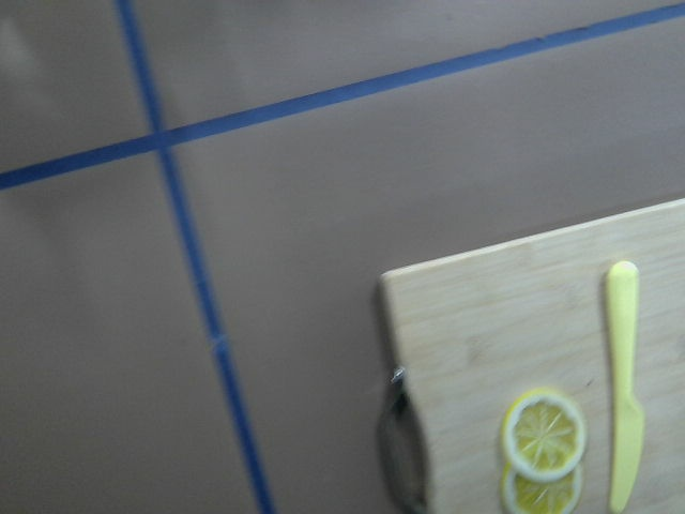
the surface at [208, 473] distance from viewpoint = 33.6 centimeters
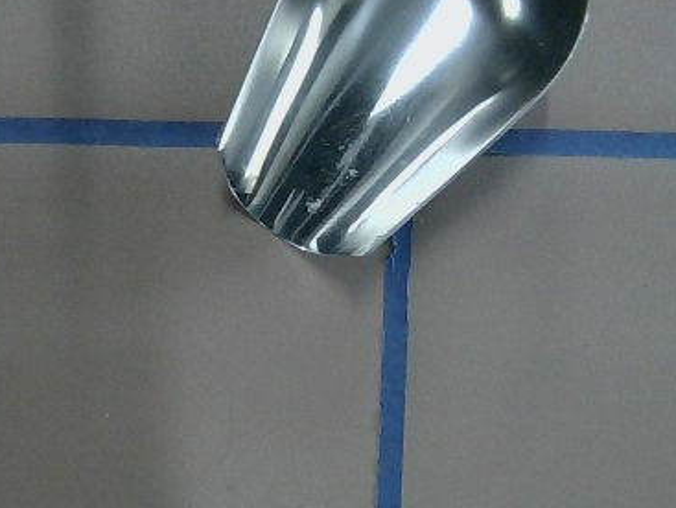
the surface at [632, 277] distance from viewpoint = 34.4 centimeters
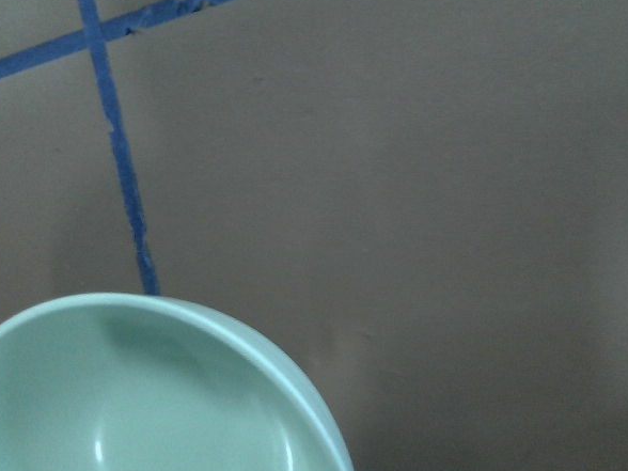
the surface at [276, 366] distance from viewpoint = 16.7 centimeters
